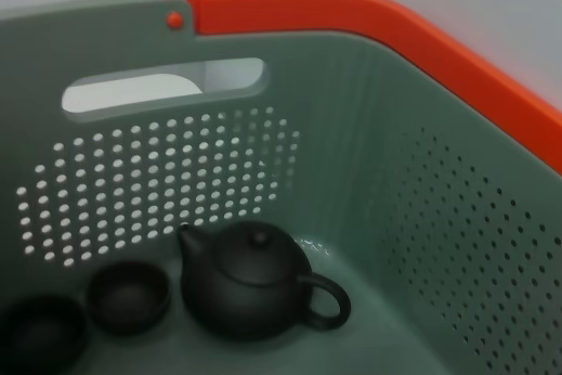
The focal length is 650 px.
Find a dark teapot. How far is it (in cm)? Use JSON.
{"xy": [249, 282], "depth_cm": 37.9}
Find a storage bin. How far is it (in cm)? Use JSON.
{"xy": [499, 249], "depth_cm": 36.6}
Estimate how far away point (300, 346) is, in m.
0.414
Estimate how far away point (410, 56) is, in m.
0.390
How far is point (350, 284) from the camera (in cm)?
46.7
